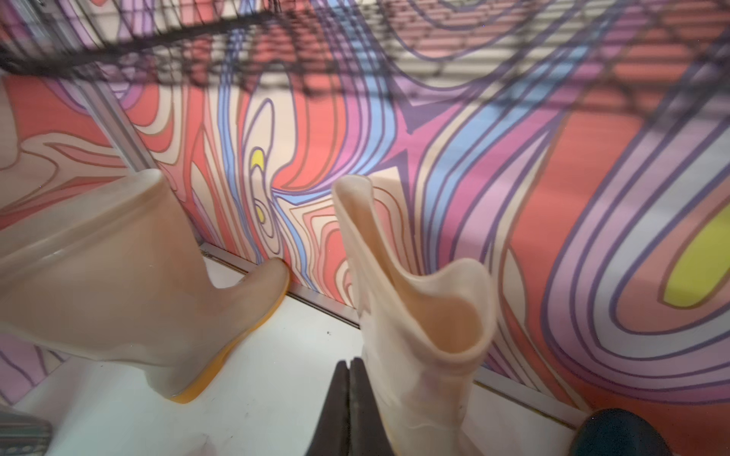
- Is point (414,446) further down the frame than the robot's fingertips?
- Yes.
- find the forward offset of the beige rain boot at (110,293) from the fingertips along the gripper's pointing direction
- 12.5 cm.
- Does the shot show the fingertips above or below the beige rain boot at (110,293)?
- Below.
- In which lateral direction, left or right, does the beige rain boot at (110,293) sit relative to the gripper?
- Left.
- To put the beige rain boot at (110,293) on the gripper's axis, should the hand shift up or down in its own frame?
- Down.
